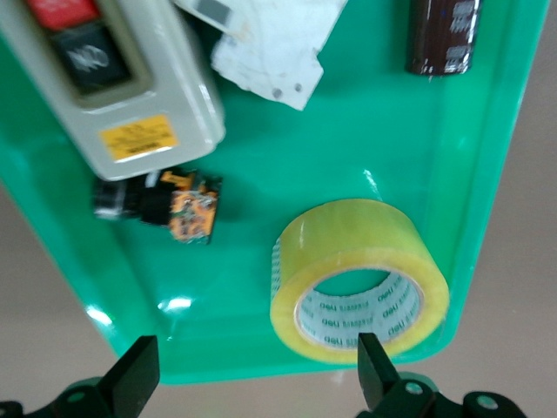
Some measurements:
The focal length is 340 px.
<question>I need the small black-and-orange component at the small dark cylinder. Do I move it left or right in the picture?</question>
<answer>right</answer>
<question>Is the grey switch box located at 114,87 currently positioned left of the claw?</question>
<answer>yes</answer>
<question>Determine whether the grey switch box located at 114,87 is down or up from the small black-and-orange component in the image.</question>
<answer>up</answer>
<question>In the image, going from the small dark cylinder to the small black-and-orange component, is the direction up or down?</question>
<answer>down</answer>
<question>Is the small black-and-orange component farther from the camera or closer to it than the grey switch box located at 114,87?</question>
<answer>farther</answer>
